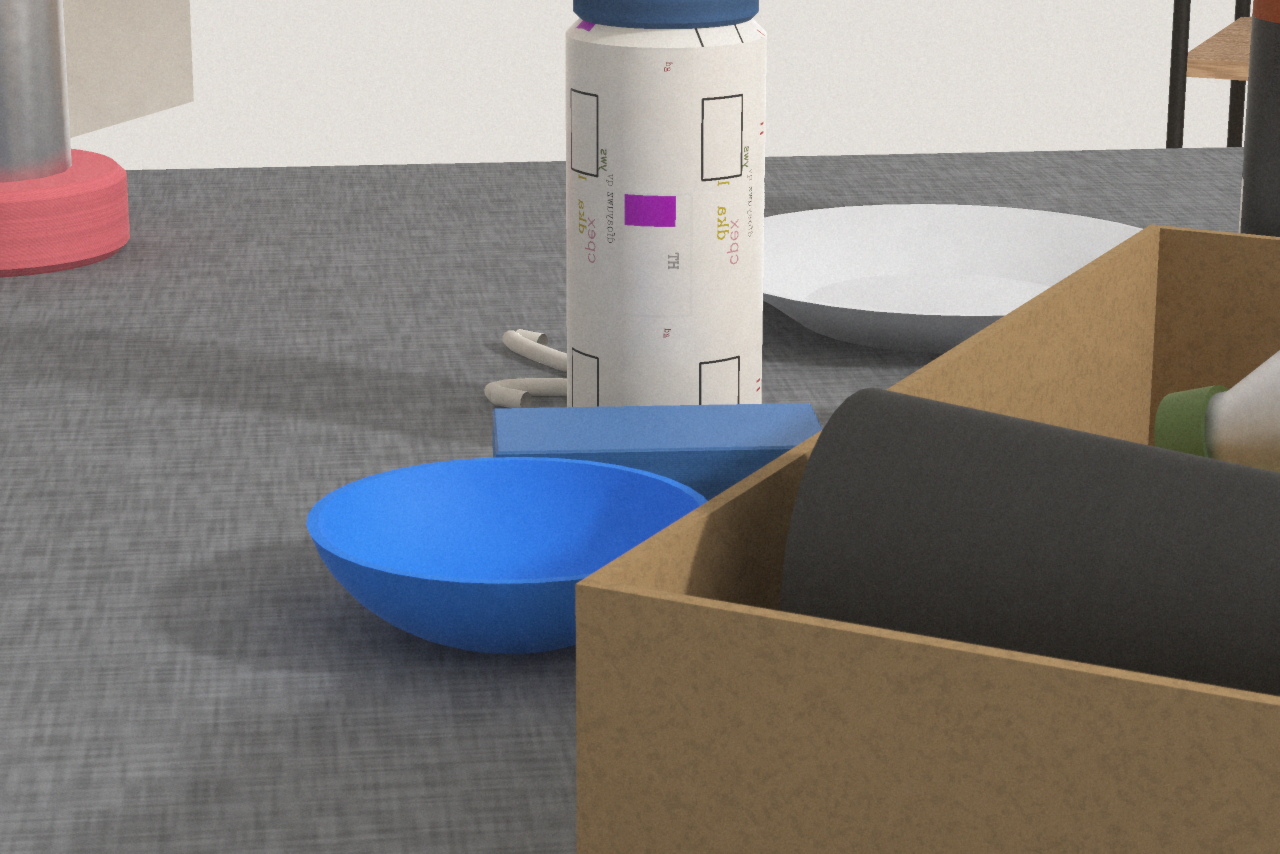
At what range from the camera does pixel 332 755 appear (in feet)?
2.199

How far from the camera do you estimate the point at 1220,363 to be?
882 mm

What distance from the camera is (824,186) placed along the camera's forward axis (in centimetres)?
132.5

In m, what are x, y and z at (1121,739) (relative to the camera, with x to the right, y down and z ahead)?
(0.087, 0.057, 0.514)

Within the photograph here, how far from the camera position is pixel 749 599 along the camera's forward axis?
628mm

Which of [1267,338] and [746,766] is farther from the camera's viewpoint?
[1267,338]

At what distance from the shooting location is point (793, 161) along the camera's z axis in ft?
4.540

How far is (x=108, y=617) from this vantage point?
29.95 inches

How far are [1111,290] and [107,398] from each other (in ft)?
1.140

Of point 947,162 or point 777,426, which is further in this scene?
point 947,162

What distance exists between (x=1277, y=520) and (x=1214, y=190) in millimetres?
782

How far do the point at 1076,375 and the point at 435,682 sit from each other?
0.729 ft

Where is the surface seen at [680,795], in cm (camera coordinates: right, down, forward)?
(0.8, 7.3, 56.1)

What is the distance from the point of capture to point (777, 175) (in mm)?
1350

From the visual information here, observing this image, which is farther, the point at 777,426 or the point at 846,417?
the point at 777,426

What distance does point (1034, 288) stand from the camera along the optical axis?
1111 mm

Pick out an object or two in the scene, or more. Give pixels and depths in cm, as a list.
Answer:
- jar [665,202]: 86.9 cm
- plate [921,268]: 113.8 cm

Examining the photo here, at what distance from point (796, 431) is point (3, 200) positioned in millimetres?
434
